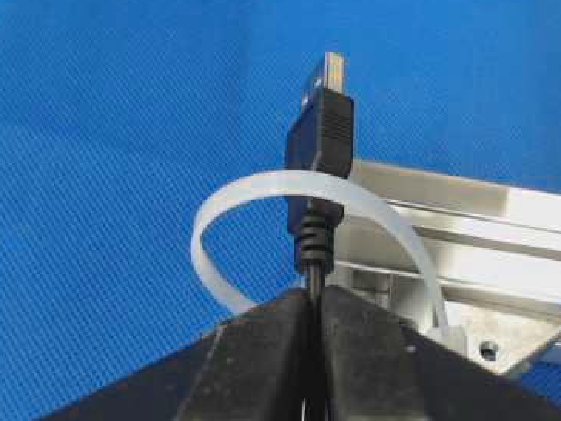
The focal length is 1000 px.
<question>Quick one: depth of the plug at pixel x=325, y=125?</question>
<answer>15.9 cm from the camera.</answer>
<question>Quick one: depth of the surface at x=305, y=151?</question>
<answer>16.3 cm from the camera.</answer>
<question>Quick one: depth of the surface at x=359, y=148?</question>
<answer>26.6 cm from the camera.</answer>
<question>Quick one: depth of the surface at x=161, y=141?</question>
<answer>26.0 cm from the camera.</answer>
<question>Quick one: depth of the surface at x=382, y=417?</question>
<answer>9.7 cm from the camera.</answer>
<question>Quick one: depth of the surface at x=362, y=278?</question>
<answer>21.1 cm from the camera.</answer>
